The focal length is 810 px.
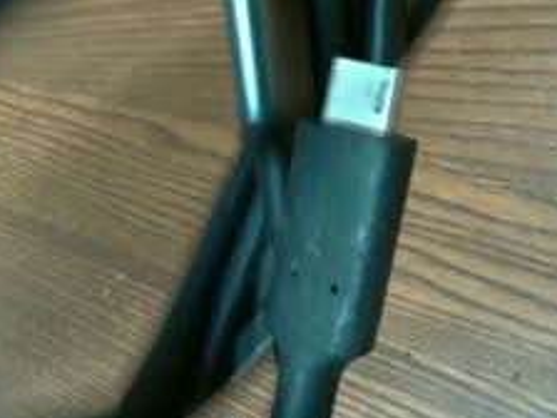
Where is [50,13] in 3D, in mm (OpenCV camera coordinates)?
(-140, -120, 497)

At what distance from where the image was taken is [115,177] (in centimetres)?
42.2

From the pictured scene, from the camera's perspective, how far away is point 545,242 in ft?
0.953

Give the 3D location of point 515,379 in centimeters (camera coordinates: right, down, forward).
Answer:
(8.3, 6.0, 28.2)

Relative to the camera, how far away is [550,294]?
28.4 centimetres

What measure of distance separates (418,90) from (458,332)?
0.103 meters

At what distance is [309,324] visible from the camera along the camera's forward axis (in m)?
0.088

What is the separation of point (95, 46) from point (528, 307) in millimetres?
293

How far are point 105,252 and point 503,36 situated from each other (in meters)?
0.218

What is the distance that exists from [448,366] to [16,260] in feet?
0.841

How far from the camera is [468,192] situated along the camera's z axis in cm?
31.2

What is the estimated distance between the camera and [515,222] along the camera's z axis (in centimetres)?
29.8

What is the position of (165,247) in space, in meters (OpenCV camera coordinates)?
(-0.054, 0.018, 0.389)

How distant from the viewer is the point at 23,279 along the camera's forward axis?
0.438m

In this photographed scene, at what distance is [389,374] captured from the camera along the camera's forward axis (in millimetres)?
308

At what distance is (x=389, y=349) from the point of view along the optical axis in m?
0.311
